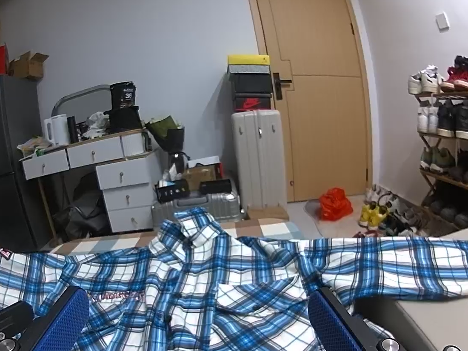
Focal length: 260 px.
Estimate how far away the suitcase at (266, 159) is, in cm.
148.3
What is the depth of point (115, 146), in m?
1.436
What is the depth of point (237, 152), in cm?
141.2
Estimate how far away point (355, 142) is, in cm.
178.4
